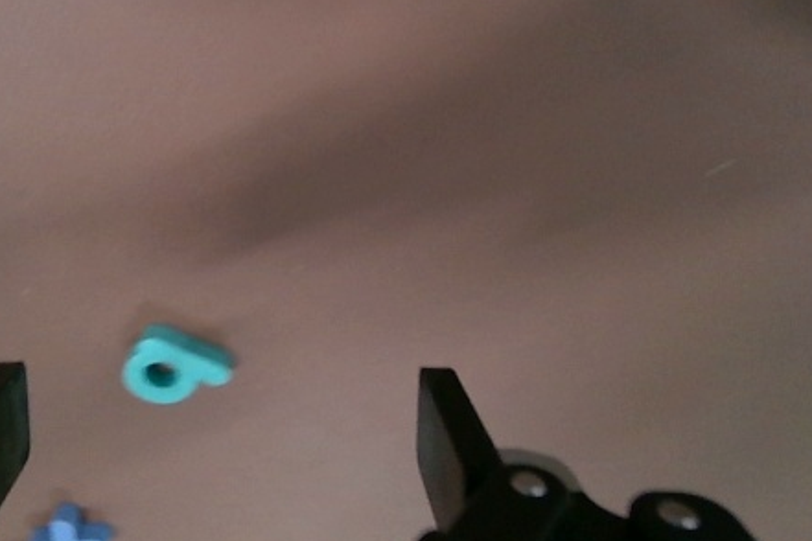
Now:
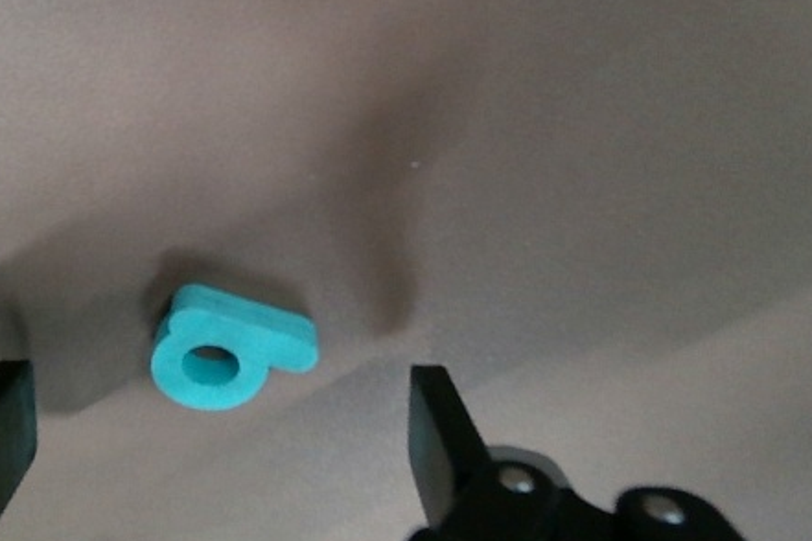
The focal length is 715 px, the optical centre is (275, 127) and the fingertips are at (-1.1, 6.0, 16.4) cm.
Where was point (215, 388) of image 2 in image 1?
[162, 389]
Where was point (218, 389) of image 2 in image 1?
[164, 390]
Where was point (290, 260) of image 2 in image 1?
[219, 316]
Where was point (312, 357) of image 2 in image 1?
[227, 376]
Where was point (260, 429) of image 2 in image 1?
[189, 418]
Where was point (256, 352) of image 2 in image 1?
[192, 370]
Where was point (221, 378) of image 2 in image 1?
[167, 383]
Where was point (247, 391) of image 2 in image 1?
[183, 393]
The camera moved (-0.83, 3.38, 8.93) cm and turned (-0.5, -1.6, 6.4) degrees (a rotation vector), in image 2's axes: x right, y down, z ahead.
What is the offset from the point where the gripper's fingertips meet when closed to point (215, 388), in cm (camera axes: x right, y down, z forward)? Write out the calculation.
Same point in image 1: (162, 389)
Lens distortion: small
Without the rotation = (162, 389) rotated by (0.5, 1.6, -6.4) degrees = (212, 391)
Parallax in x = 212 − 215 = -3 px, too small to triangulate
Estimated depth ≈ 14.7 cm
Right of the camera = (x − centre x) × depth / focal length = (215 − 275) × 14.7 / 715 = -1.2 cm
Down from the camera = (y − centre y) × depth / focal length = (388 − 127) × 14.7 / 715 = 5.4 cm
From the fingertips = (right, down, depth) − fingertips = (-1.2, 5.4, 14.7) − (-1.1, 6.0, 16.4) = (-0.1, -0.6, -1.7) cm
Is that point where the fingertips would close? yes
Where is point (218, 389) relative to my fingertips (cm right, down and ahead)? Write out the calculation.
Same point in image 1: (164, 390)
Lens distortion: small
Without the rotation = (164, 390) rotated by (0.5, 1.6, -6.4) degrees = (214, 392)
Parallax in x = 214 − 218 = -4 px, too small to triangulate
Estimated depth ≈ 14.7 cm
Right of the camera = (x − centre x) × depth / focal length = (218 − 275) × 14.7 / 715 = -1.2 cm
Down from the camera = (y − centre y) × depth / focal length = (389 − 127) × 14.7 / 715 = 5.4 cm
From the fingertips = (right, down, depth) − fingertips = (-1.2, 5.4, 14.7) − (-1.1, 6.0, 16.4) = (-0.1, -0.6, -1.7) cm
Is that point where the fingertips would close? yes
